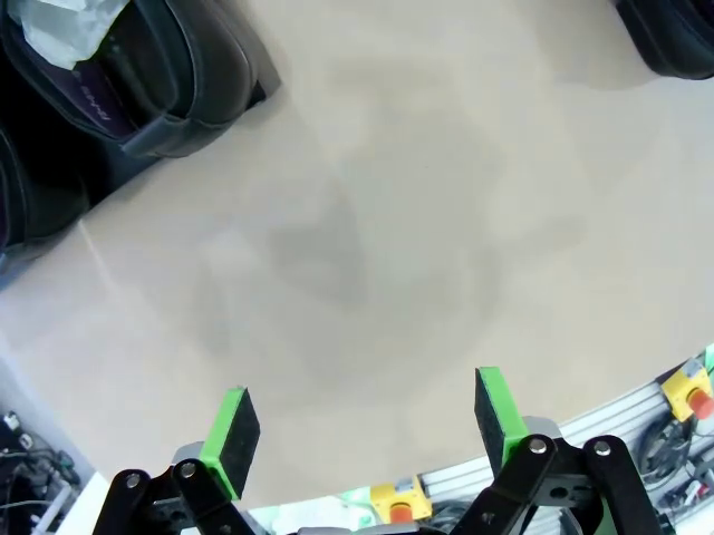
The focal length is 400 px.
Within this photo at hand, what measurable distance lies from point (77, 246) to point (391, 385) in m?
0.32

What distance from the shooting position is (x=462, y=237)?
30.3 cm

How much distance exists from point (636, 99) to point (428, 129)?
183 millimetres

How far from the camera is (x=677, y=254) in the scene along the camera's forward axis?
0.976 ft

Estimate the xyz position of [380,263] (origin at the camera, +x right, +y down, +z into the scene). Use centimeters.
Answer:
(1.7, -0.8, 31.3)

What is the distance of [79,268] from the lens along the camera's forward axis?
32.6cm

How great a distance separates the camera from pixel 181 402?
14.70 inches

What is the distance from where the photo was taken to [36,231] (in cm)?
16.8

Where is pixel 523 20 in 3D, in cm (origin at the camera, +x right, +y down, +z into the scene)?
(12.3, -18.9, 24.2)

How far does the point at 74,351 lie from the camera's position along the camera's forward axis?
14.22 inches

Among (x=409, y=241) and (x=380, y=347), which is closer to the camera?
(x=409, y=241)

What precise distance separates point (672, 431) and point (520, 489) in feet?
2.35

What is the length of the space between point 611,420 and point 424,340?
443 mm

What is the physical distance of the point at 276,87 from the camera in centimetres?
26.8

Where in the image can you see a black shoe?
(169, 78)

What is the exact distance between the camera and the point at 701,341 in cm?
32.9

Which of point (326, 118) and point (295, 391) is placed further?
point (295, 391)

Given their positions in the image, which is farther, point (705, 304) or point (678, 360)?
point (678, 360)
